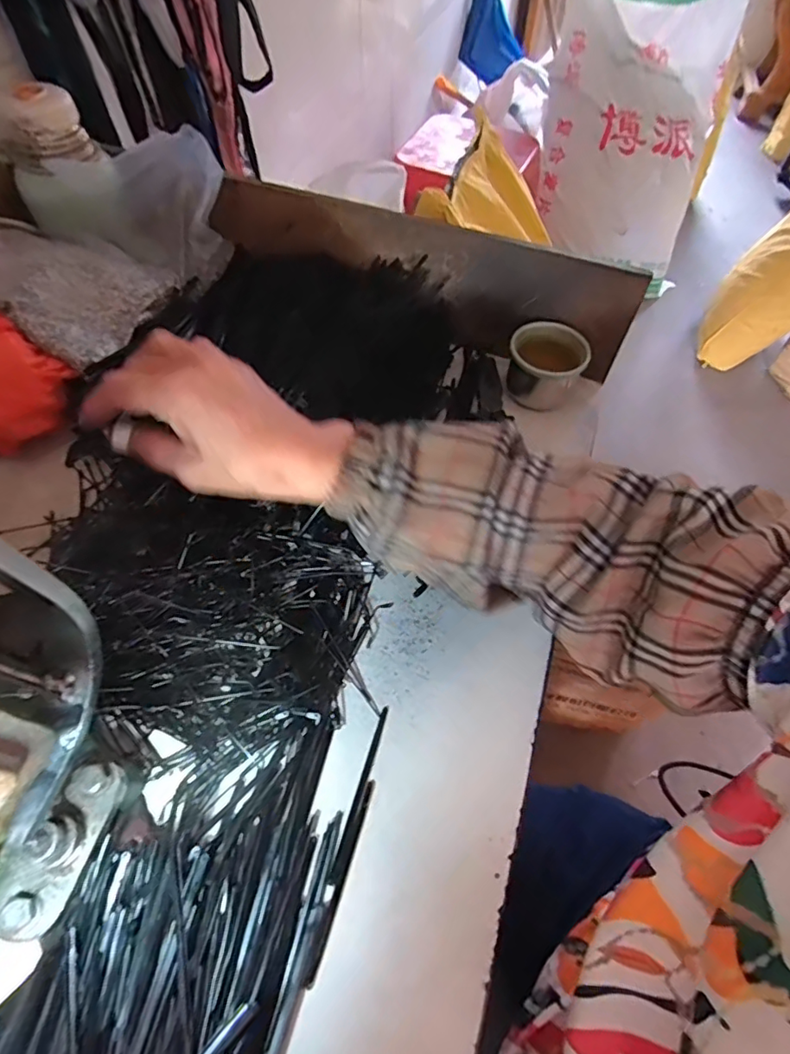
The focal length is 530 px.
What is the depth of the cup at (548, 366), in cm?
48.5
